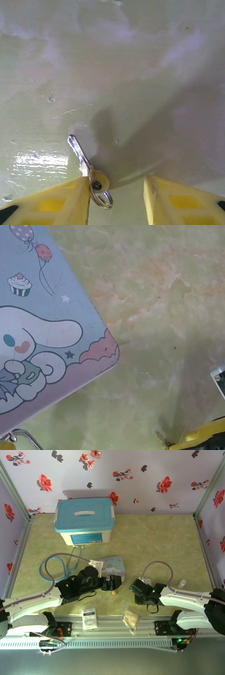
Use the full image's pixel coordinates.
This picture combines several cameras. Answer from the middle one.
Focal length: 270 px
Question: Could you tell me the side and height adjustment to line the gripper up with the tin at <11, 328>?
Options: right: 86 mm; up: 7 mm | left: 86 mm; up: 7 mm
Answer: left: 86 mm; up: 7 mm

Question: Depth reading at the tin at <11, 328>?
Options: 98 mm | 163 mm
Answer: 163 mm

